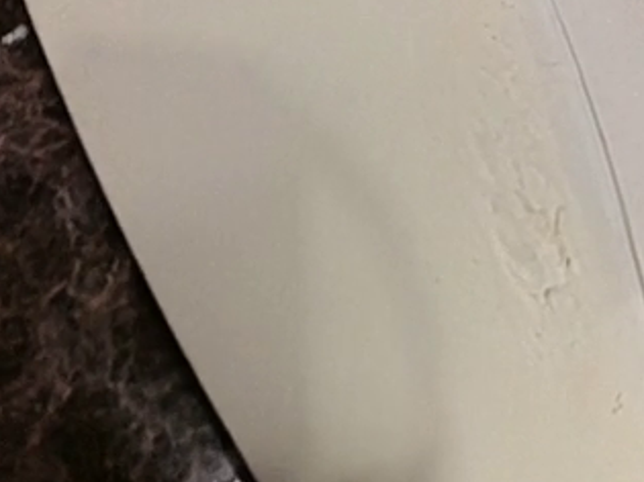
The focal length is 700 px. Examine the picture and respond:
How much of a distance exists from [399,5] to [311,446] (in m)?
0.07

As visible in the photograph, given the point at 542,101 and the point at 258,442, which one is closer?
the point at 258,442

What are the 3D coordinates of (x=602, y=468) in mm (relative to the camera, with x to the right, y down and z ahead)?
(59, 50, 138)

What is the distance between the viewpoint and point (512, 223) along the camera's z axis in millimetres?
119

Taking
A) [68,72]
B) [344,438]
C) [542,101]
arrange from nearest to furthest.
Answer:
[68,72]
[344,438]
[542,101]

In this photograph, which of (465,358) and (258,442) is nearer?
(258,442)

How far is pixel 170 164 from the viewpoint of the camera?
8.7 centimetres

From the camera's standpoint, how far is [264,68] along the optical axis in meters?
0.10

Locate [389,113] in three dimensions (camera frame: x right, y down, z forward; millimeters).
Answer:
(10, -20, 106)

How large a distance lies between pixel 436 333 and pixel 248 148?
0.139 feet

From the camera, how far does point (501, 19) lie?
4.80 inches

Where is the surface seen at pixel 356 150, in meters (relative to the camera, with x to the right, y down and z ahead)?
(0.005, -0.013, 0.103)

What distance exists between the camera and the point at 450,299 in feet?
0.37

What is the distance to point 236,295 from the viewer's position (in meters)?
0.09

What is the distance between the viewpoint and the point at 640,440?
14.8 centimetres

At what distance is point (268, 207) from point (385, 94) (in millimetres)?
27

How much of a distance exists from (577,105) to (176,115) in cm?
9.0

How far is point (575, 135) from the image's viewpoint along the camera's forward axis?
0.450 ft

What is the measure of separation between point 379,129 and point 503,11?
40 mm

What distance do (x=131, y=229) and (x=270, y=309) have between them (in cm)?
2.2

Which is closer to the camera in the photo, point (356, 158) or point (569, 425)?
point (356, 158)

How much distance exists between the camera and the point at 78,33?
0.262 ft

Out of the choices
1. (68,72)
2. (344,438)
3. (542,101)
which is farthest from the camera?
(542,101)
